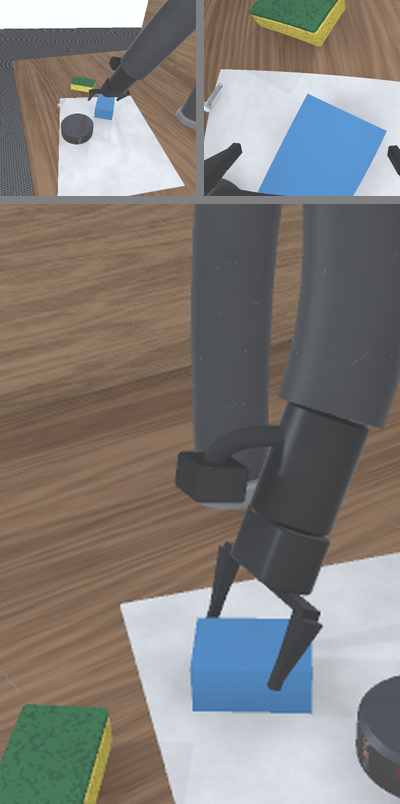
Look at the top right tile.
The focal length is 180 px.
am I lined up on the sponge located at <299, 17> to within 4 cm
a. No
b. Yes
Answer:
a. No
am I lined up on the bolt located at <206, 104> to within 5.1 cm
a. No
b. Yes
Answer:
a. No
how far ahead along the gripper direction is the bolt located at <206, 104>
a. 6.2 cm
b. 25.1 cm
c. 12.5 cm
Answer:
a. 6.2 cm
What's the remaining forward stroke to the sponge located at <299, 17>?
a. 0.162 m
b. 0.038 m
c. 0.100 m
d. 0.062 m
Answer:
d. 0.062 m
